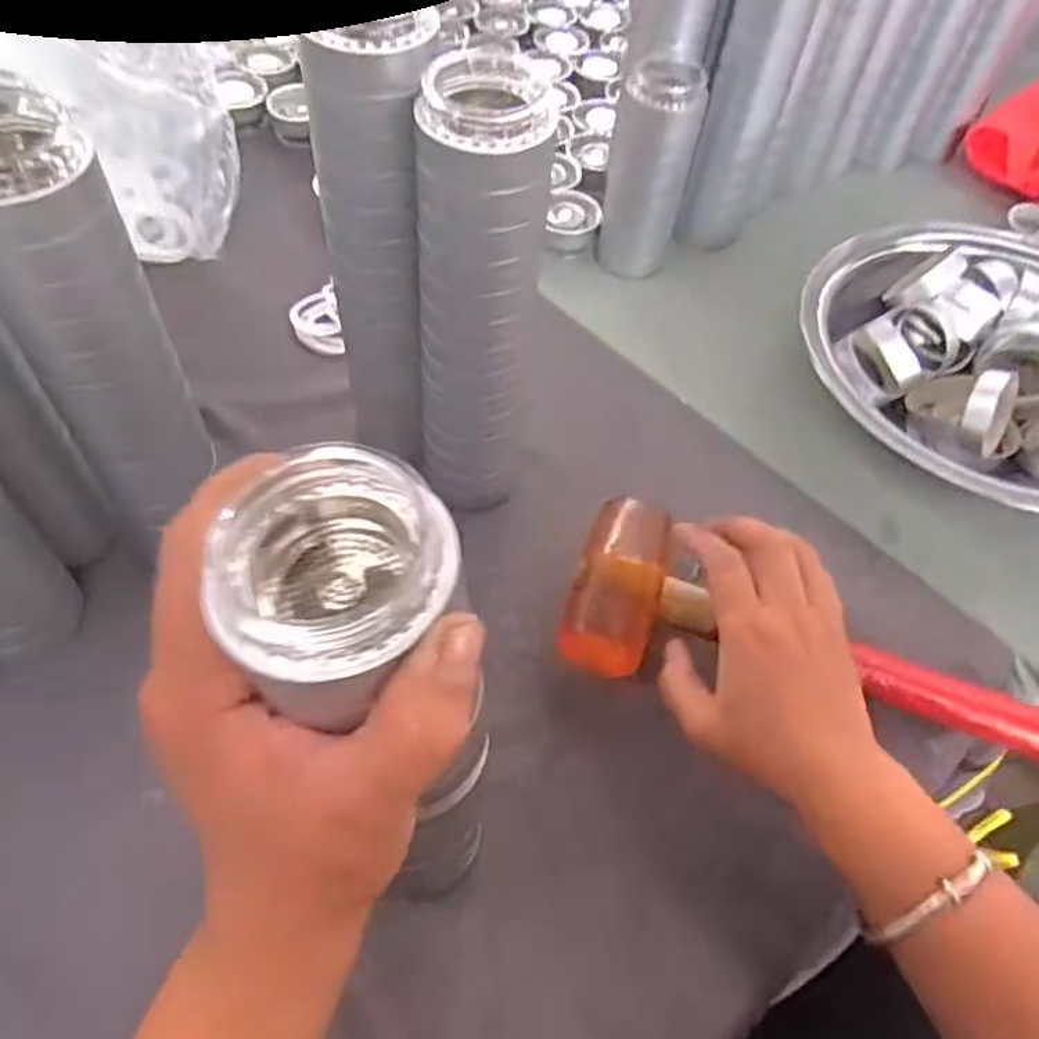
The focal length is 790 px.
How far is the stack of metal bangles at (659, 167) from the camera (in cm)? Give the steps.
Edges: (671, 55), (622, 278)
True size ≈ 19.4 cm
Apparent size = √((671 − 622)² + (278 − 55)²) = 228 px
Depth = focal length × true size ÷ apparent size = 790 × 19.4 ÷ 228 = 67.2 cm
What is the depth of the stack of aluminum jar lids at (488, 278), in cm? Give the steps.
Edges: (485, 46), (485, 507)
True size ≈ 26.7 cm
Apparent size = 507 − 46 = 461 px
Depth = focal length × true size ÷ apparent size = 790 × 26.7 ÷ 461 = 45.8 cm
